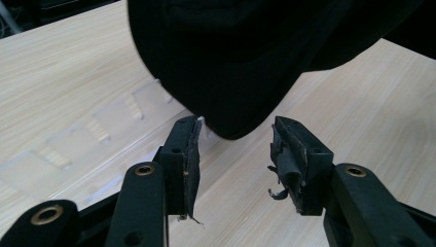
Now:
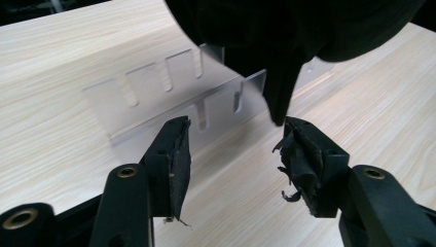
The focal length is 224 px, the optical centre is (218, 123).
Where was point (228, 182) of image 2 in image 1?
[175, 237]
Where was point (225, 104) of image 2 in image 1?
hidden
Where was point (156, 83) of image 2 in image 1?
[86, 140]
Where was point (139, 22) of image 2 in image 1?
[80, 49]
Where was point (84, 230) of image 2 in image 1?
on the gripper
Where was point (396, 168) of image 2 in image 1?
hidden
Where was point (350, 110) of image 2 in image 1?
hidden
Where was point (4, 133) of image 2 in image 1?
out of view
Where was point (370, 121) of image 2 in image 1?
hidden
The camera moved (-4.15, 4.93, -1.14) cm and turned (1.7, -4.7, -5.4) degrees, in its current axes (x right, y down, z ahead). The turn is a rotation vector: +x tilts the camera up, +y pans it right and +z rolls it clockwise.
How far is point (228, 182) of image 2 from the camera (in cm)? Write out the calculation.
In image 1: (175, 237)
Lens distortion: small
With the camera's turn undone = (175, 237) rotated by (-1.7, 4.7, 5.4) degrees = (182, 240)
Shift in y = 240 − 182 = 58 px
Pixels from centre = 240 − 123 = 117 px
Depth = (focal length × move down − pixels from centre × move ahead) / shift = (224 × 4.93 − 117 × (-1.14)) / 58 = (1104.32 − (-133.38)) / 58 = 1237.7 / 58 = 21.3 cm
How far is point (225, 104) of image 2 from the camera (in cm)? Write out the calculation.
In image 1: hidden, so can't triangulate
Estimated depth ≈ 20.1 cm
